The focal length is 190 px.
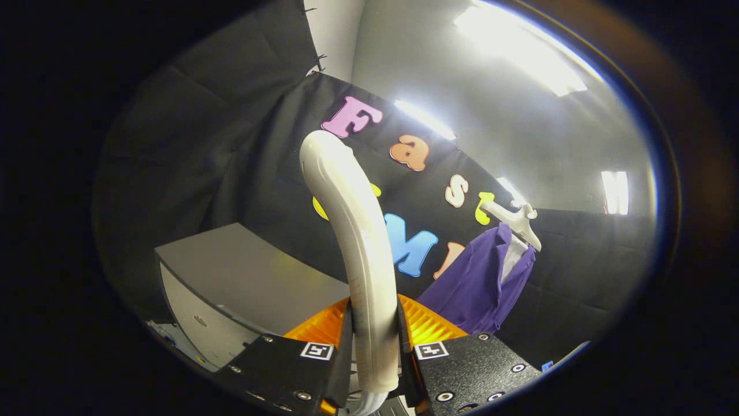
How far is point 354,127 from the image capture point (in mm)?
847

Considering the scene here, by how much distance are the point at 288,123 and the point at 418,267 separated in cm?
106.0

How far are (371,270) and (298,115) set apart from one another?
0.929m

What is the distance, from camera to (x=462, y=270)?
0.447m

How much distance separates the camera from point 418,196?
0.951 m

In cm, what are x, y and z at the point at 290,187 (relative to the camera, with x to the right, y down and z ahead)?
(-36.7, -14.0, 75.8)

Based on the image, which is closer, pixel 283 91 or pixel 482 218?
pixel 283 91

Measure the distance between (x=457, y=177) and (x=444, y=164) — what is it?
119mm

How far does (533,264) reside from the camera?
469 mm

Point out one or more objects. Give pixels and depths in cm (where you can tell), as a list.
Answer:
- white hanger (515, 218)
- steamer handle (352, 231): 11.0 cm

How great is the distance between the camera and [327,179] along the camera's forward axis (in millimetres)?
106

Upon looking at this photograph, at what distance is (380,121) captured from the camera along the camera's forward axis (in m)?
0.894

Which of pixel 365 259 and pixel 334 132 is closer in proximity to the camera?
pixel 365 259

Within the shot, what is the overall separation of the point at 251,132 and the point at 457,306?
1069 mm

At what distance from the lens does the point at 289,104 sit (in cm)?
69.5

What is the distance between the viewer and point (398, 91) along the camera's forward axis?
5.810 feet

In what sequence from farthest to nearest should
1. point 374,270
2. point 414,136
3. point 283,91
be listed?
point 414,136 → point 283,91 → point 374,270

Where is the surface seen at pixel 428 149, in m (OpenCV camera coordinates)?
(0.302, -0.429, 0.981)
